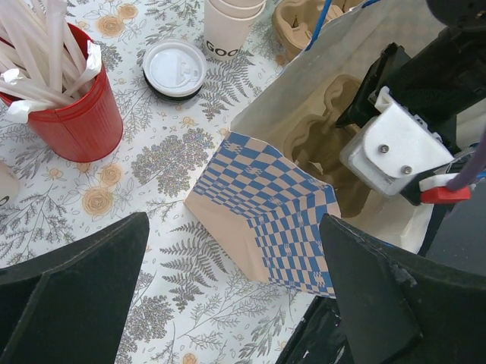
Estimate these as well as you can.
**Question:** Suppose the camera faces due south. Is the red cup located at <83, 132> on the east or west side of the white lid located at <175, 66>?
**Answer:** east

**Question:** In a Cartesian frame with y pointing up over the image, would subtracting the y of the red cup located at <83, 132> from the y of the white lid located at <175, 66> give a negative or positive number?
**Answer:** positive

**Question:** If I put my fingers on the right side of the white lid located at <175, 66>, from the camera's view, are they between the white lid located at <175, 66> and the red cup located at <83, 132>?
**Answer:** no

